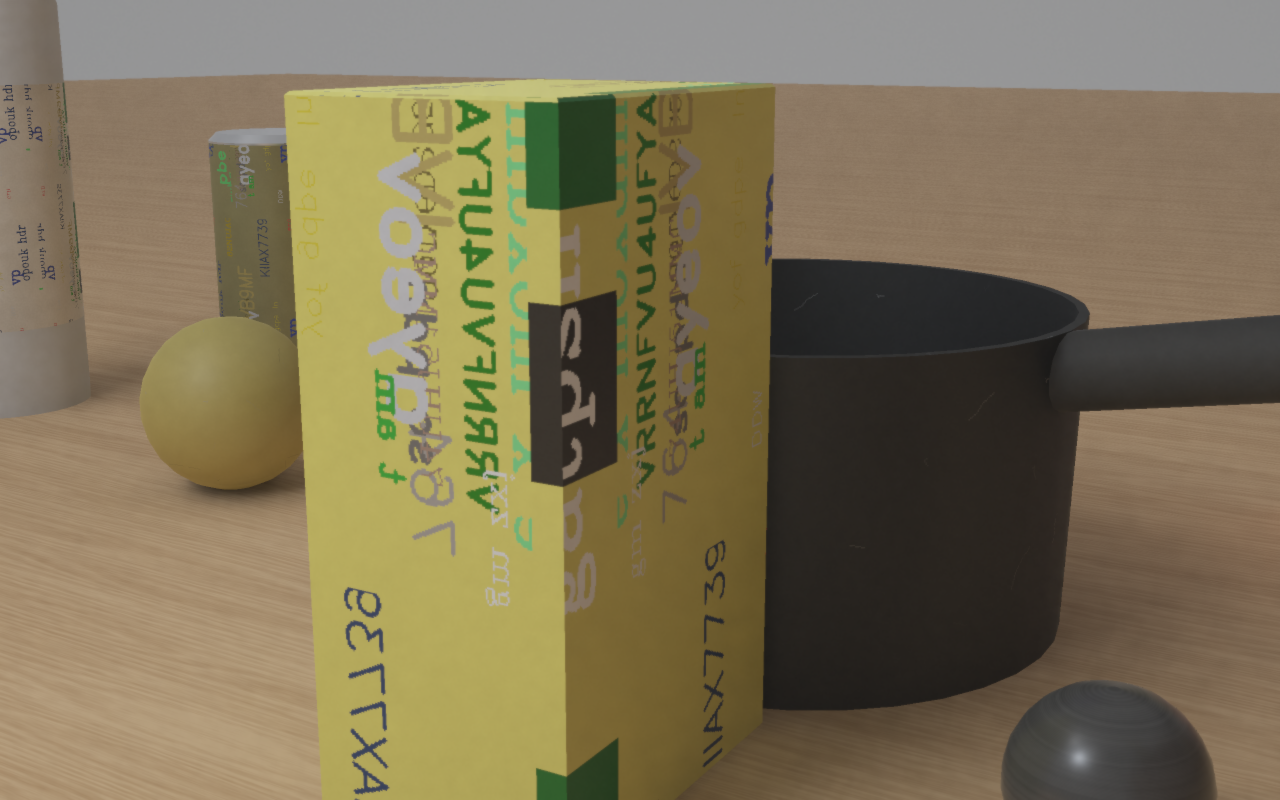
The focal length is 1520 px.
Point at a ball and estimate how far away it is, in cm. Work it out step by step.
Location: (224, 403)
Opposite edges: (215, 318), (224, 488)
Size in the image = sqrt((224 - 215)**2 + (488 - 318)**2) = 170 px
True size ~ 6.4 cm
Depth = focal length * true size / size in the image = 1520 * 6.4 / 170 = 57.2 cm
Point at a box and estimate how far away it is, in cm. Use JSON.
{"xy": [533, 431], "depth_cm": 29.3}
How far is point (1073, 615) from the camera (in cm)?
46.4
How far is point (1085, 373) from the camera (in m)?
0.397
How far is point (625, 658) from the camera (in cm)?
32.2
